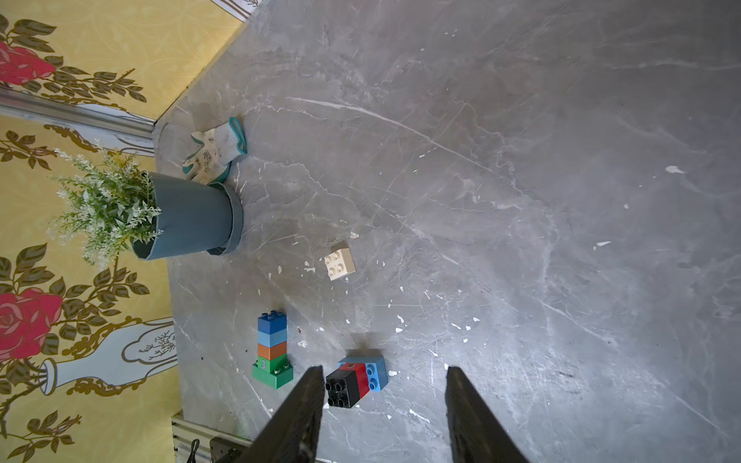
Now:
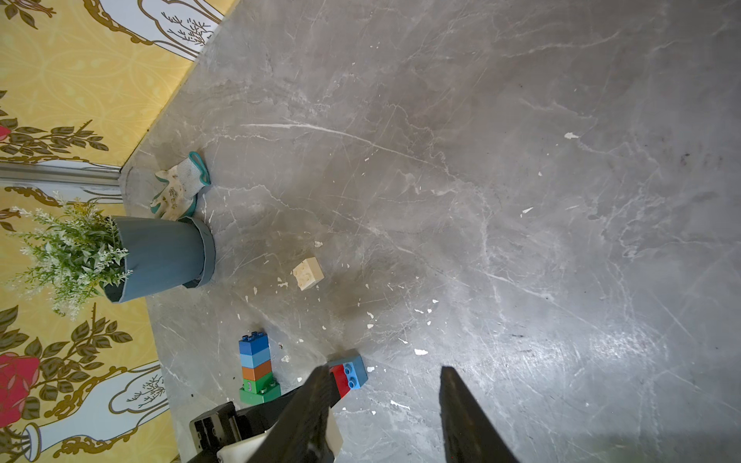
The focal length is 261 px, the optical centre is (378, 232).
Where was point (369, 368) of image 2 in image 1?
[391, 372]
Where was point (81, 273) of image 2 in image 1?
[114, 226]
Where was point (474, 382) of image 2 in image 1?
[506, 412]
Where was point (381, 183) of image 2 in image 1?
[434, 184]
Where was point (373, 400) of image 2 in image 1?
[390, 405]
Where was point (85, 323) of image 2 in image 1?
[107, 270]
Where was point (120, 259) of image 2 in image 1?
[152, 218]
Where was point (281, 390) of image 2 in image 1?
[294, 374]
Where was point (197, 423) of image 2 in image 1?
moved
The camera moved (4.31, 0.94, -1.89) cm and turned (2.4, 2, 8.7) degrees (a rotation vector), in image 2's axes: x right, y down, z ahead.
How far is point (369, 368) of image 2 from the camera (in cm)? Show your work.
In image 1: (391, 372)
Lens distortion: small, but non-square pixels can throw off triangulation
Depth ~ 34.5 cm
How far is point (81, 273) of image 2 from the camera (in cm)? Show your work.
In image 1: (114, 226)
Lens distortion: small
Corrected for the turn = (114, 226) rotated by (-2.4, -2, -8.7) degrees = (97, 279)
Parallax in x = 97 - 81 = 16 px
Pixels from centre = 97 - 378 = -281 px
Depth = (focal length * move right - pixels from centre * move ahead) / parallax = (261 * 4.31 - (-281) * (-1.89)) / 16 = (1124.91 - 531.09) / 16 = 593.82 / 16 = 37.1 cm
